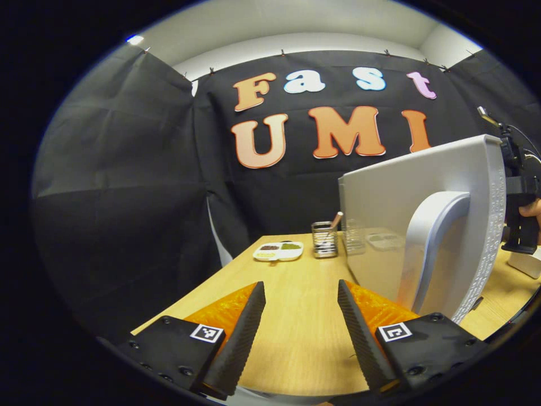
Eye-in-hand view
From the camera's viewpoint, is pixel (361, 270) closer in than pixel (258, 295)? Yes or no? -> no
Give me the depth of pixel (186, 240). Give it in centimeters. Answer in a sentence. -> The camera is 88.2cm from pixel (186, 240).
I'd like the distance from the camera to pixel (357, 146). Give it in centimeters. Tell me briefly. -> Roughly 83.3cm from the viewpoint.
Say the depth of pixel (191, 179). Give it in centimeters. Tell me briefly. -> Somewhere near 99.0cm.
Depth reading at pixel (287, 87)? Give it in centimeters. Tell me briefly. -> Roughly 90.2cm.
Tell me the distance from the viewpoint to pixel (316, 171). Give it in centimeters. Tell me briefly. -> Approximately 91.7cm.
